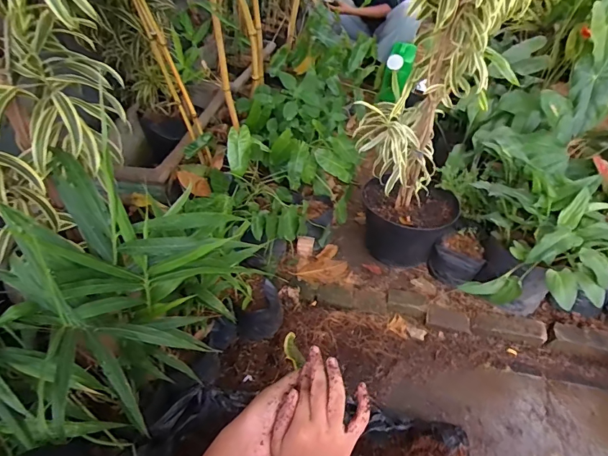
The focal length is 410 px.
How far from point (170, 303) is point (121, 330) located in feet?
0.407

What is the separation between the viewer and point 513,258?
105.1 centimetres

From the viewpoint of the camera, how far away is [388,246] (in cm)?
123.0

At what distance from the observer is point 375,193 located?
3.982ft

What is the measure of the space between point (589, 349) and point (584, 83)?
74.3 centimetres

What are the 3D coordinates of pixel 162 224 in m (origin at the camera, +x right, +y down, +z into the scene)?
(-0.226, -0.006, 0.643)

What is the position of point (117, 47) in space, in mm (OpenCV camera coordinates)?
(-546, -527, 1183)

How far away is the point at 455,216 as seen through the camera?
45.07 inches

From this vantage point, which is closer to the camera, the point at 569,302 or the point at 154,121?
the point at 569,302

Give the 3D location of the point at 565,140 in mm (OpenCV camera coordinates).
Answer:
(756, -253, 1188)

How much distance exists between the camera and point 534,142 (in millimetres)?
1219

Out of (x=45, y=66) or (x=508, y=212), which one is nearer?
(x=45, y=66)

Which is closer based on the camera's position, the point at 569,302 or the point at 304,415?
the point at 304,415

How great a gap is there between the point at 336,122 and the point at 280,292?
56.8 centimetres

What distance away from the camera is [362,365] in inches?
40.03

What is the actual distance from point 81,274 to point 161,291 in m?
0.131

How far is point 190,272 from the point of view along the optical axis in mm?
645

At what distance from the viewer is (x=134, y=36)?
1185 millimetres

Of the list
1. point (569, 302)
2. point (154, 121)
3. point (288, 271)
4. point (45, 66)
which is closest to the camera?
point (45, 66)

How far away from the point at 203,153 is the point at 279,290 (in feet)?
1.496

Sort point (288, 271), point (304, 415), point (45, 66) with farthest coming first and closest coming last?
point (288, 271), point (45, 66), point (304, 415)

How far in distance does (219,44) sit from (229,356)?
2.799 feet

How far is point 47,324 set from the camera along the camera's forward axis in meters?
0.634
